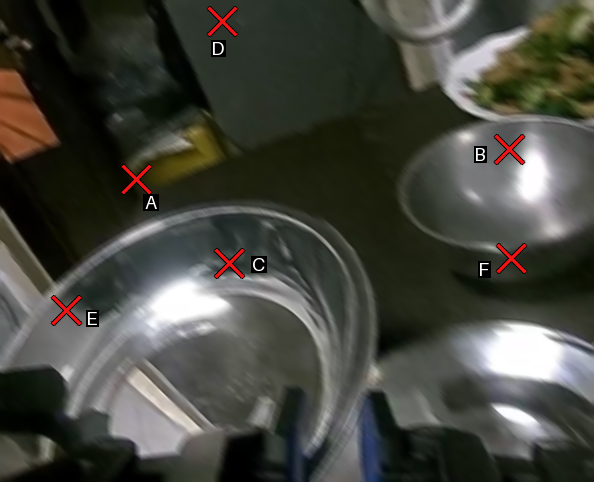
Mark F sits 10.8 inches from the camera.
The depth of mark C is 8.9 inches.
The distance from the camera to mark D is 42.4 inches.
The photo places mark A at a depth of 69.1 inches.
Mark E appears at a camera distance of 8.8 inches.
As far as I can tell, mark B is 13.7 inches from the camera.
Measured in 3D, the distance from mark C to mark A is 63.4 inches.
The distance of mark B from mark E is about 10.7 inches.
